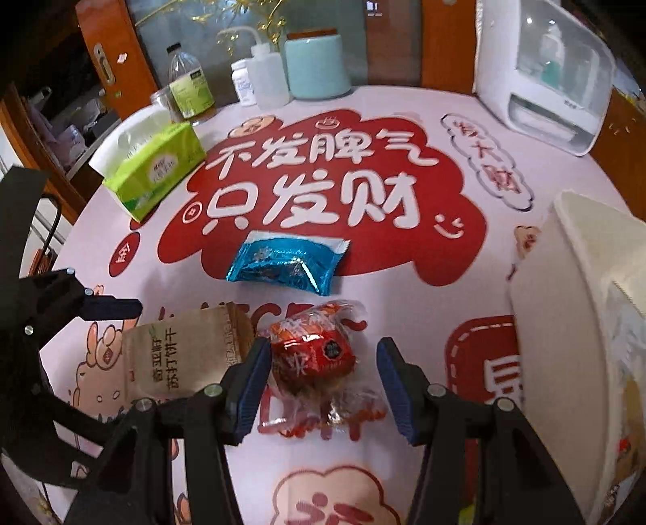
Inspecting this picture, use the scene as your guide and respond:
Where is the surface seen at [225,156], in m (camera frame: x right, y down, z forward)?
(-0.133, -0.165, 0.285)

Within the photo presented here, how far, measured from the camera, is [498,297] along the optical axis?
0.149 metres

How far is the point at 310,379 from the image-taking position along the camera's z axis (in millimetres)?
117

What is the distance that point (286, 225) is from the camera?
0.204m

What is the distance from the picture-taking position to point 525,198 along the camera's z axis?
0.633 feet

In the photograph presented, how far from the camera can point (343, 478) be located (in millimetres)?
108

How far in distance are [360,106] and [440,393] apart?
39.8cm

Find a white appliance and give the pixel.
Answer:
(544, 72)

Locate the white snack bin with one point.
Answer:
[565,323]

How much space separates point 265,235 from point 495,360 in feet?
0.628

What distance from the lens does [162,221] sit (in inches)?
9.31

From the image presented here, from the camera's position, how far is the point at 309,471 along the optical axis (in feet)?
0.369

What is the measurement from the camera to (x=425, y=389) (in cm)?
7.6

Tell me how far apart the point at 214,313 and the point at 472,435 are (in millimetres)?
158

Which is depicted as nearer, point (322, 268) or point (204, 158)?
point (322, 268)

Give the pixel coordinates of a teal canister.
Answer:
(317, 65)

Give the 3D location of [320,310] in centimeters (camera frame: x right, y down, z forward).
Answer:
(-0.2, 1.9, 14.1)

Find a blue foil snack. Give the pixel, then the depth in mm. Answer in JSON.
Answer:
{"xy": [282, 268], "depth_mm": 161}

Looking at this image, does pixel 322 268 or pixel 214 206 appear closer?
pixel 322 268

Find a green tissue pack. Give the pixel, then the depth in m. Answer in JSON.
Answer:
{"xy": [158, 170], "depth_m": 0.232}

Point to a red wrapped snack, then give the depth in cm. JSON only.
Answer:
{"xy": [313, 353], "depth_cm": 11.7}

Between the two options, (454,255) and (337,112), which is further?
(337,112)

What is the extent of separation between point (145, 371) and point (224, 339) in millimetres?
75
